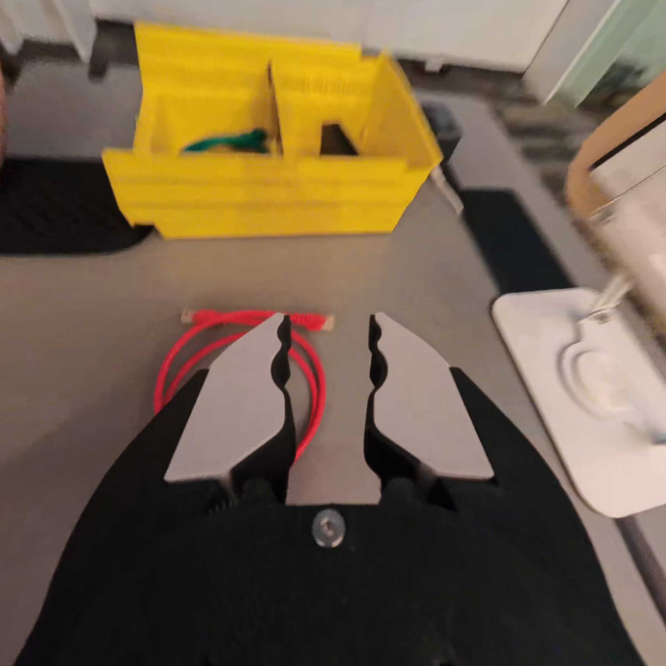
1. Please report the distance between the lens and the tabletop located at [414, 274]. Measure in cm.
33.2
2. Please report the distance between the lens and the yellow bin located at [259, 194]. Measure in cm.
26.4
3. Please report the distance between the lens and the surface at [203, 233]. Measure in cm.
30.3
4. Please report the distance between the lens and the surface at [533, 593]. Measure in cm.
4.3
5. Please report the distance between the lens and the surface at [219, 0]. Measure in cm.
180.7
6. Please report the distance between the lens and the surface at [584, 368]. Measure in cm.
29.2
